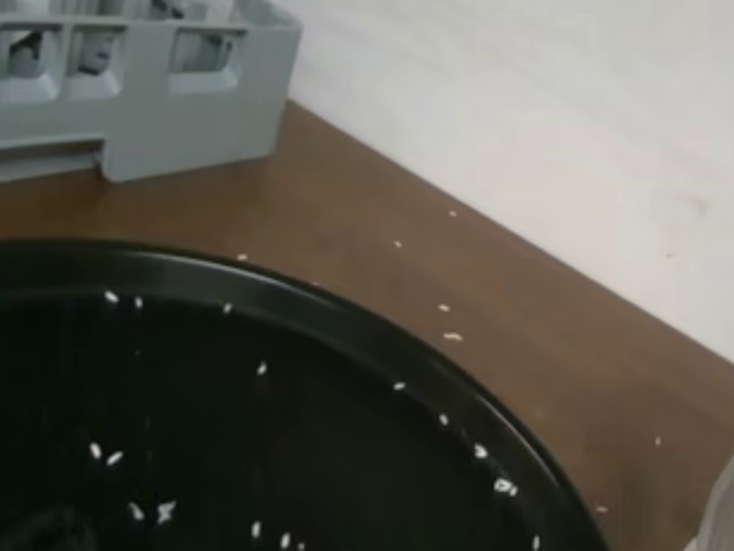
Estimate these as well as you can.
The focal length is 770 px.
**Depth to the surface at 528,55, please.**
Its depth is about 0.605 m.

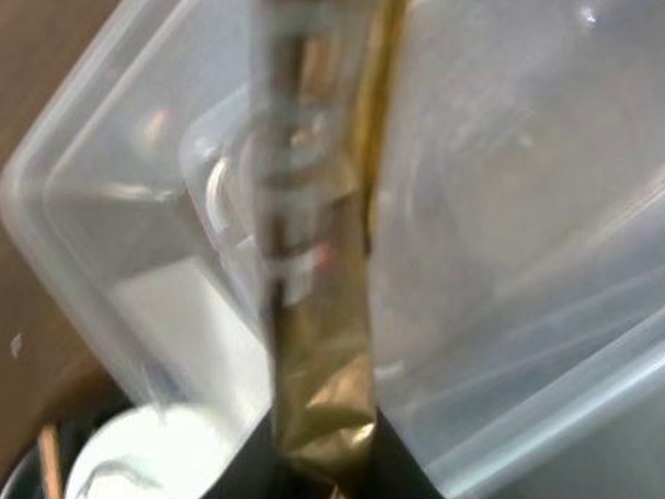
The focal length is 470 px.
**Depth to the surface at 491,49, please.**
Its depth is about 0.218 m.

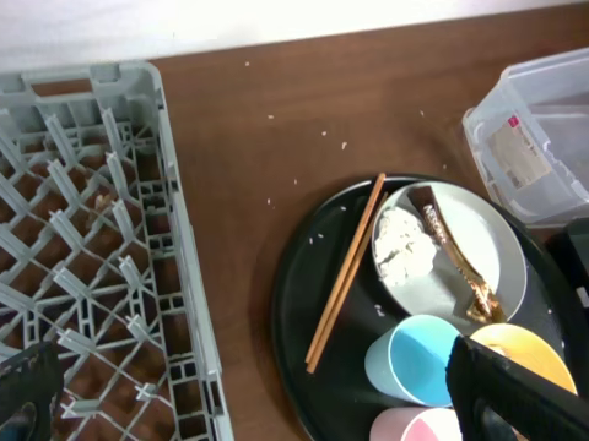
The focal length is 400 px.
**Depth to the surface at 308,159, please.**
Its depth is about 0.521 m.

